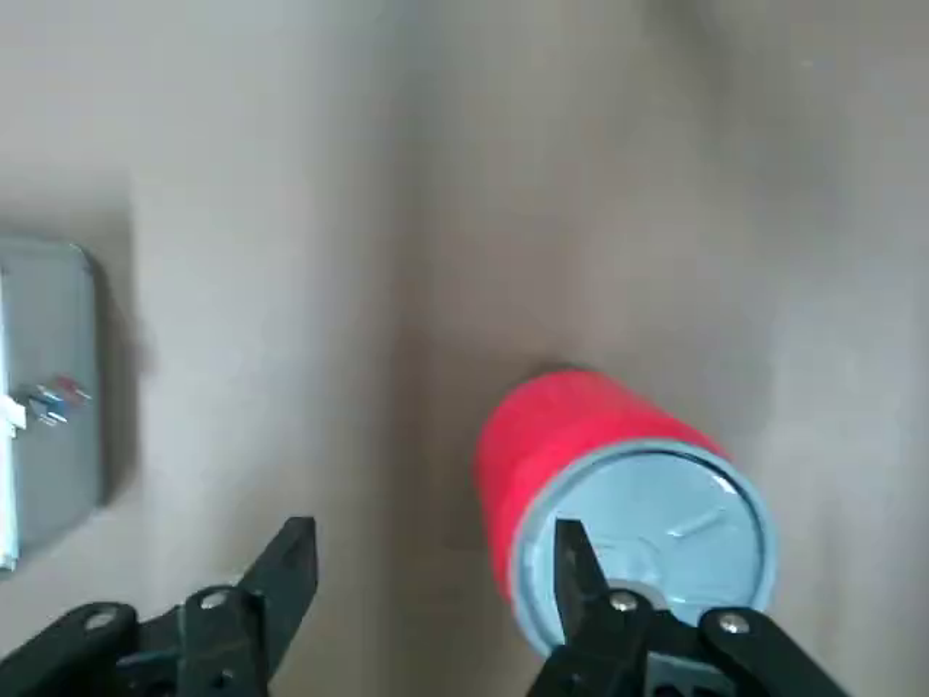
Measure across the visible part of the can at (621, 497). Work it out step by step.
True size: about 17.0 cm
Edges: (485, 525), (740, 473)
Size in pixels = sqrt((740 - 485)^2 + (525 - 473)^2) = 260 px
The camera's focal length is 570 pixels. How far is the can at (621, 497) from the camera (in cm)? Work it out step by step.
Distance = focal length * true size / size in pixels = 570 * 17.0 / 260 = 37.3 cm
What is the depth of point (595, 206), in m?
0.520
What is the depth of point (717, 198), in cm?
52.3
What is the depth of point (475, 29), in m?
0.496
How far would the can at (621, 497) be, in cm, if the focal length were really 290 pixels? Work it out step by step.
Distance = focal length * true size / size in pixels = 290 * 17.0 / 260 = 19.0 cm
